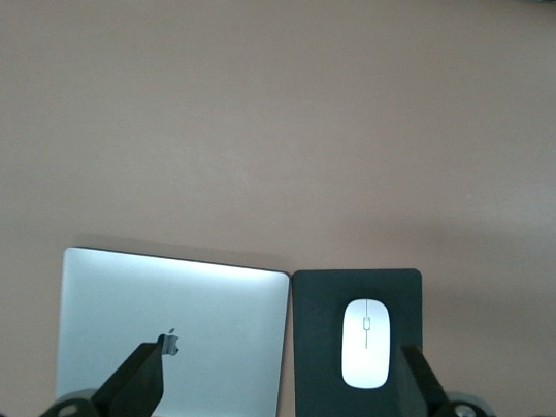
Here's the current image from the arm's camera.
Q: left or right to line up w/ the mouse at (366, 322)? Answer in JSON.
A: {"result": "right"}
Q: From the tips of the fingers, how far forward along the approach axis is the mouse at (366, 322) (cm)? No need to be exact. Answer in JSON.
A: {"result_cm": 32}
